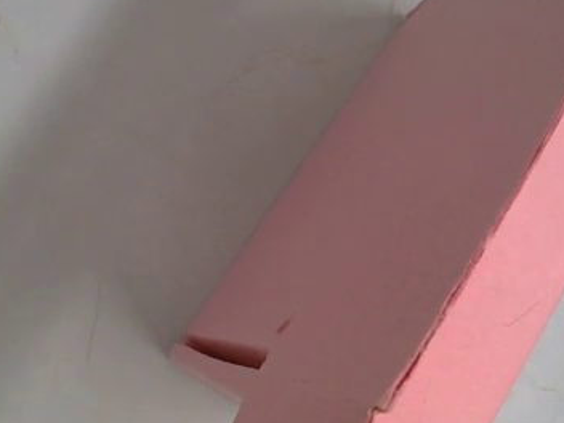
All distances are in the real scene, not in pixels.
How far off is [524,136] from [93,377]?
0.15 meters

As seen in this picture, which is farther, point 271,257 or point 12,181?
point 12,181

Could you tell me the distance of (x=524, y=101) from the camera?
4.26 inches

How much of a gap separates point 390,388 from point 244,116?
156mm

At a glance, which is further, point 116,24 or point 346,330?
point 116,24

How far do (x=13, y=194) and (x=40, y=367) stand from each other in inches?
2.22

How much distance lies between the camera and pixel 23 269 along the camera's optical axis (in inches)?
7.69

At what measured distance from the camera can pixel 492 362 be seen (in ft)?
0.39

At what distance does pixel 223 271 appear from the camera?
21.2 cm

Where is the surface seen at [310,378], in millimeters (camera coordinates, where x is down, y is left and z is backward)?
(27, -4, -101)

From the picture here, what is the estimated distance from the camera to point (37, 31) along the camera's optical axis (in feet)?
0.69

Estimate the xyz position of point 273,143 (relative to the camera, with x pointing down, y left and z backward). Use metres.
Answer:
(-0.024, 0.003, -0.225)

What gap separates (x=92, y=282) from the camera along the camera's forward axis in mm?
200

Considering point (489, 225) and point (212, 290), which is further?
point (212, 290)

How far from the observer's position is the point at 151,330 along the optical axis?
0.20 meters

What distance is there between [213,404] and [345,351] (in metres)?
0.12

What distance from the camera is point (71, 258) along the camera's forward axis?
0.656 feet
